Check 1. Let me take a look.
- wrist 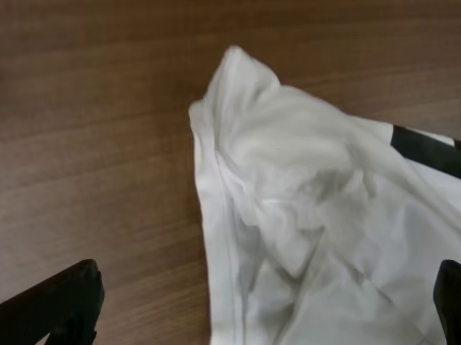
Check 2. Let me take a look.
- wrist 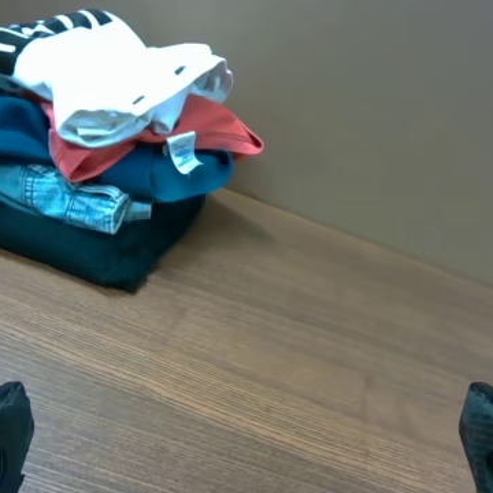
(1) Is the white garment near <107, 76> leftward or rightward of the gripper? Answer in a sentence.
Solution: The white garment near <107, 76> is positioned to the gripper's left.
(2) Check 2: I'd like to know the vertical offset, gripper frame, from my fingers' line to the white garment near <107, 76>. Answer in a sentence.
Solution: Measured in the wrist cam image, the white garment near <107, 76>'s vertical distance from the end effector's aim line is 37 millimeters up.
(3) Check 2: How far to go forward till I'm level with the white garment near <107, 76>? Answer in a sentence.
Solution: Along the tool axis, the white garment near <107, 76> sits beyond the tool tip by 331 millimeters.
